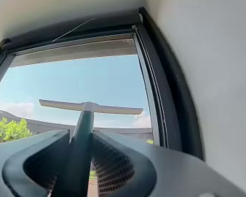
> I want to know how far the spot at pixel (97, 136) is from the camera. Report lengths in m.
0.101 m
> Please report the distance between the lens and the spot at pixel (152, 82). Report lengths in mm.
326 mm
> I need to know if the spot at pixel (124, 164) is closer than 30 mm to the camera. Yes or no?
No
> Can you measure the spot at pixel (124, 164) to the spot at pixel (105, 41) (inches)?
23.9 in
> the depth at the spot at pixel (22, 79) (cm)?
44.3 cm
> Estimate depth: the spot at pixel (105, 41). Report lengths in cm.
56.0 cm
